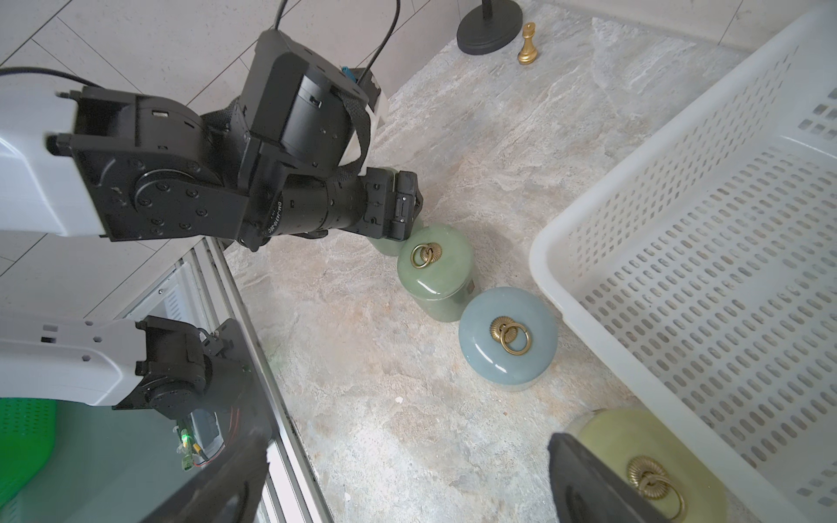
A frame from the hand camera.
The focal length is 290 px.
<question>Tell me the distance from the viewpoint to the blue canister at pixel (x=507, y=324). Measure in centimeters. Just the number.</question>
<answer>24.7</answer>
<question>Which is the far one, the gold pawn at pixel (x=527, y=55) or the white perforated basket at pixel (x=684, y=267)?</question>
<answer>gold pawn</answer>
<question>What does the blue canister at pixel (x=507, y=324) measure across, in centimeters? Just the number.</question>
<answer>8.0</answer>
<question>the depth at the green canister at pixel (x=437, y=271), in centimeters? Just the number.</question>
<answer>29.3</answer>
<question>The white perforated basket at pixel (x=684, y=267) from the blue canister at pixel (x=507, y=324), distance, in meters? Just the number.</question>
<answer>0.213</answer>
